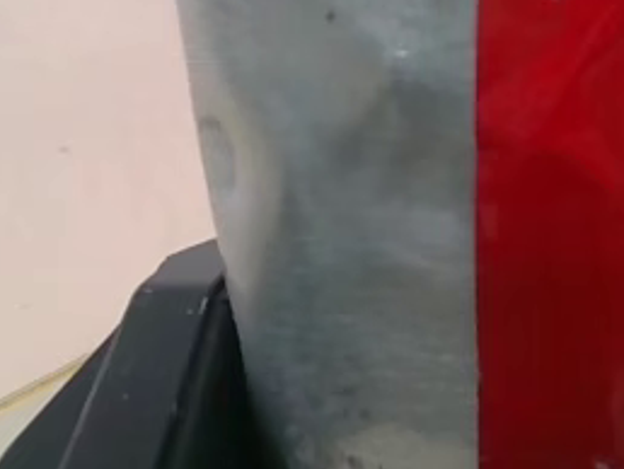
estimated depth of the spot at pixel (136,417):
2.7 inches
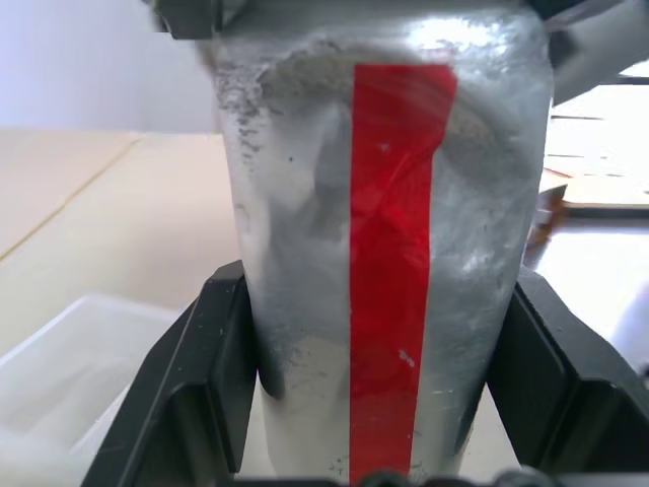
estimated depth of the spot at pixel (539,61):
2.2 inches
